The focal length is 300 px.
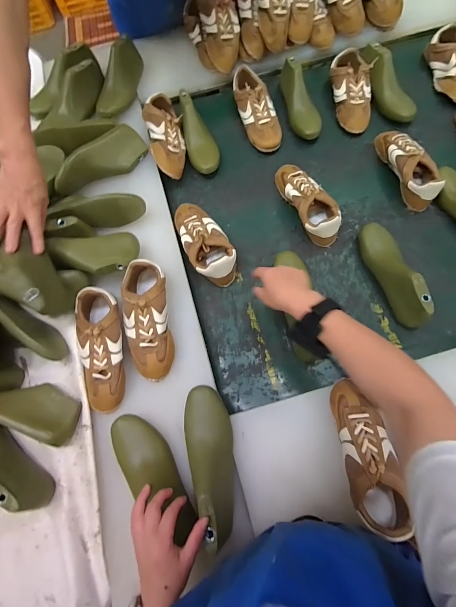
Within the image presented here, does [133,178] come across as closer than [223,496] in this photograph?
No

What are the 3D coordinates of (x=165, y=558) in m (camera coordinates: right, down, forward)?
(-0.081, 0.330, 0.384)

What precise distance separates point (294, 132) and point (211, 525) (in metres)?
0.87

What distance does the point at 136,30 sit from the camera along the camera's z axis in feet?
2.75

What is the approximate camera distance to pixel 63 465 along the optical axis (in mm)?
528

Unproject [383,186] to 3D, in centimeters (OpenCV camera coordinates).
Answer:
(37.5, -28.3, 71.5)

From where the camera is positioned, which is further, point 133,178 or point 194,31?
point 194,31

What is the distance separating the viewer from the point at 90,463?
1.701 ft

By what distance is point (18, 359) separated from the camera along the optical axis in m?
0.58

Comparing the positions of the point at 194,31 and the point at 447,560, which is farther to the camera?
the point at 194,31

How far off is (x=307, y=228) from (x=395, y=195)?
0.817 feet

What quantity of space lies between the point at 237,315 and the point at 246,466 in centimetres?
28.8

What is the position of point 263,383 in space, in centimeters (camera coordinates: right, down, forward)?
(7.0, 16.1, 59.5)

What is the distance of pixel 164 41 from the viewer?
0.86 meters

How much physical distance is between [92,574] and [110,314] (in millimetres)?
420

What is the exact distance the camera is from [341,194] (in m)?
0.71

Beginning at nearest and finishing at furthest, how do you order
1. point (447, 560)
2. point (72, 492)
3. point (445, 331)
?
point (447, 560) → point (72, 492) → point (445, 331)

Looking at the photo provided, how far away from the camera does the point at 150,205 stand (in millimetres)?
694

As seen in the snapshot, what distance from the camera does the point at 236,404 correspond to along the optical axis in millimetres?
591

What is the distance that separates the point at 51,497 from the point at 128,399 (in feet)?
0.65

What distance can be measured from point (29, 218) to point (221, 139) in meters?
0.54

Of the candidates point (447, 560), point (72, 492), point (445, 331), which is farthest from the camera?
point (445, 331)

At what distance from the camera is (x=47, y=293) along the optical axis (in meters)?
0.57
